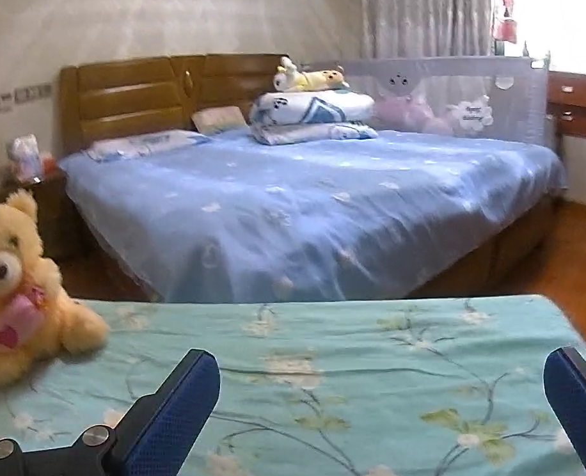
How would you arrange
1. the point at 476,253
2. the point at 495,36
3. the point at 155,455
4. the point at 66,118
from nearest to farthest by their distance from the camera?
the point at 155,455 < the point at 476,253 < the point at 66,118 < the point at 495,36

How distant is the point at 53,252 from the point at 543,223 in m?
2.470

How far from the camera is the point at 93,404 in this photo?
35.8 centimetres

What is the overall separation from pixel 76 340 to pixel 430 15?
3.026 metres

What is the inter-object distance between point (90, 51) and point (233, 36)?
1.035 m

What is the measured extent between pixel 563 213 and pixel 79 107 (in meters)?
3.100

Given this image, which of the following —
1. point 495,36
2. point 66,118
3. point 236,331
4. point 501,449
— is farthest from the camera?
point 495,36

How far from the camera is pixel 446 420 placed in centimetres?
30.4

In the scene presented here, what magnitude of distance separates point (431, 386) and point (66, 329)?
431mm

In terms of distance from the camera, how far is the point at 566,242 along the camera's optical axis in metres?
1.735

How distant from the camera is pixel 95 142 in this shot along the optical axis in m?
1.981

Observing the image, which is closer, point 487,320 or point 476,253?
point 487,320

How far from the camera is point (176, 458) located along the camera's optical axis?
0.282 feet

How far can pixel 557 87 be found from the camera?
2045 mm

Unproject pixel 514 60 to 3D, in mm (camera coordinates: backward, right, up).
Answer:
(-1640, 1077, 926)

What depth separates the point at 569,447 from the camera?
0.236m

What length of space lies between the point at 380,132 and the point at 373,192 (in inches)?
59.19

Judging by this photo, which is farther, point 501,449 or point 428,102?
point 428,102

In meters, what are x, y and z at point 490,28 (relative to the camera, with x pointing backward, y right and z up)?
(-2.215, 1.291, 1.482)

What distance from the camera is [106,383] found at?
0.392 meters

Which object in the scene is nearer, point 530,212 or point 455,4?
point 530,212

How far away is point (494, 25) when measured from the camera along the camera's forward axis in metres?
2.271

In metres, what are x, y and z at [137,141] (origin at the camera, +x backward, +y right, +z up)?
(-2.017, -0.872, 0.516)
